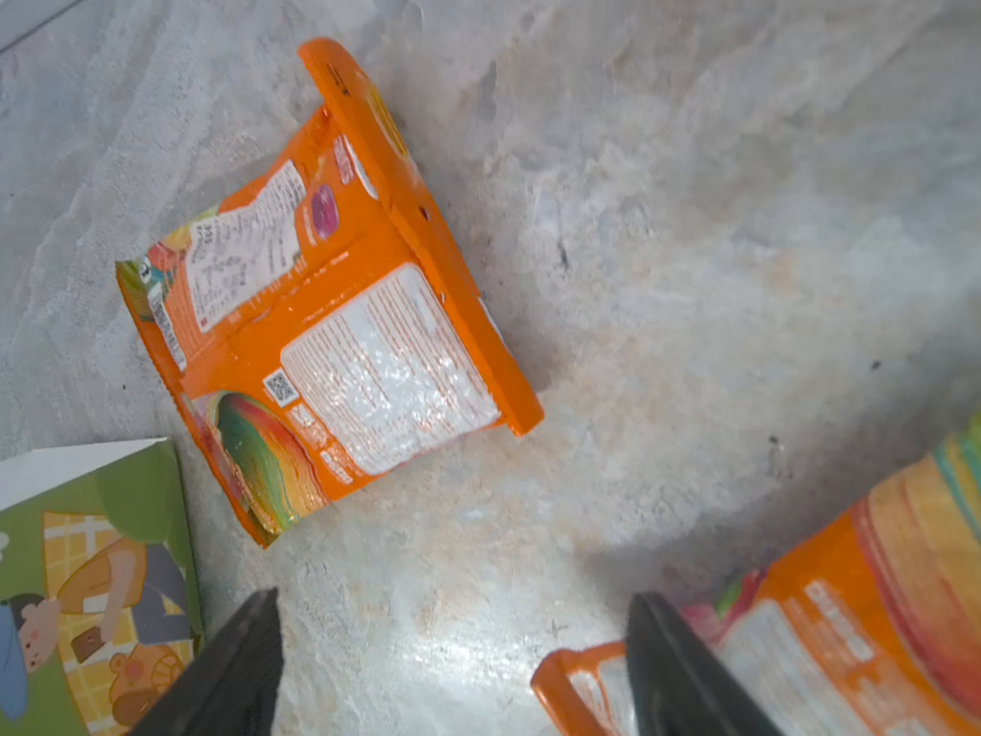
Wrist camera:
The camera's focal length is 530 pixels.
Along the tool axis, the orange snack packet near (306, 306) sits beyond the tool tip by 10.7 cm.
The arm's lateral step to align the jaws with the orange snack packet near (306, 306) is 4.9 cm to the left.
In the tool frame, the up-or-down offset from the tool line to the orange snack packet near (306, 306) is 0.7 cm up.
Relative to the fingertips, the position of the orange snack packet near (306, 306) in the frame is higher.
